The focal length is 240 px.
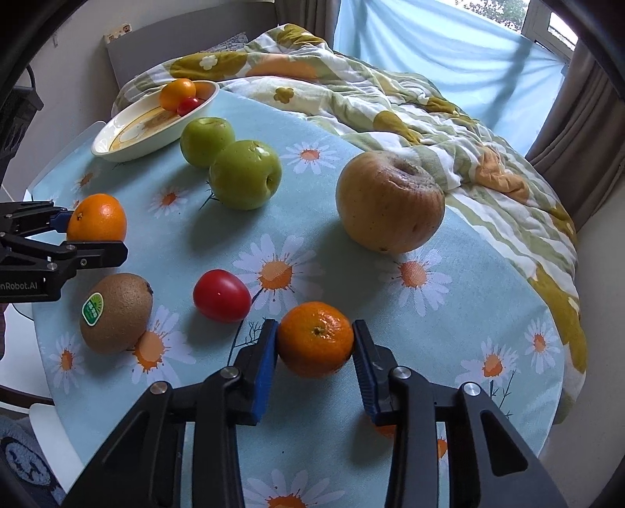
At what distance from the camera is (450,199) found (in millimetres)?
474

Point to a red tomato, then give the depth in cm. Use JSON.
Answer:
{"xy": [221, 295], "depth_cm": 12.4}

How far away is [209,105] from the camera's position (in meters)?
0.22

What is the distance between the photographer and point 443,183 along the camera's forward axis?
1.512ft

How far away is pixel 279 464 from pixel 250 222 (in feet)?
0.55

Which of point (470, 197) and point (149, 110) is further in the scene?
point (470, 197)

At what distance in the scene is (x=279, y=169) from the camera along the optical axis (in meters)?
0.16

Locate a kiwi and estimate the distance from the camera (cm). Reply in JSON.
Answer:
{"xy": [116, 312], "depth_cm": 10.5}

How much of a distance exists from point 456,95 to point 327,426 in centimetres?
146.1

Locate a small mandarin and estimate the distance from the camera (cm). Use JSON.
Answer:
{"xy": [315, 338], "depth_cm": 9.9}

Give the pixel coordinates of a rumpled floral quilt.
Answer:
(390,105)

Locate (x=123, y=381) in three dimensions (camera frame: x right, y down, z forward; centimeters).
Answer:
(-13.0, 7.8, 11.2)

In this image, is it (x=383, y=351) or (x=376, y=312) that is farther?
(x=376, y=312)

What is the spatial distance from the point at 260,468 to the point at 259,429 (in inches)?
1.03

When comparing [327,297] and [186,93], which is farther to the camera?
[186,93]

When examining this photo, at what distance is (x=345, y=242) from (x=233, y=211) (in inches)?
3.60

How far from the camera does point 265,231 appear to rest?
0.17 meters

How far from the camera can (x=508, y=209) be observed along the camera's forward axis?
486 millimetres

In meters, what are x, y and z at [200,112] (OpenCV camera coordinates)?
(-0.131, -0.179, 0.213)

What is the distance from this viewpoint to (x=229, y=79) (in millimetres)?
666

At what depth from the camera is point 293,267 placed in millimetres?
160
